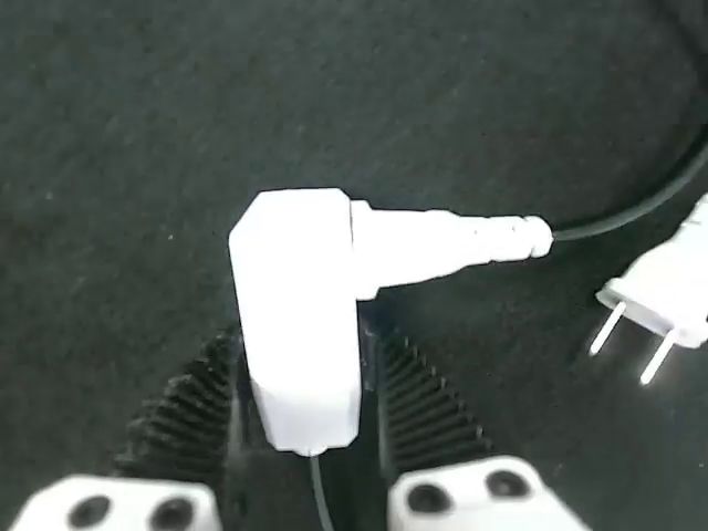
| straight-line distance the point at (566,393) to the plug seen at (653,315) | 3 cm |
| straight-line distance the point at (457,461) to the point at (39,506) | 6 cm |
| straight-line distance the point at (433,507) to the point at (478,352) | 5 cm |
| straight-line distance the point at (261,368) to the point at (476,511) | 5 cm |
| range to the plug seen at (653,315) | 12 cm |
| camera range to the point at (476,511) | 7 cm |
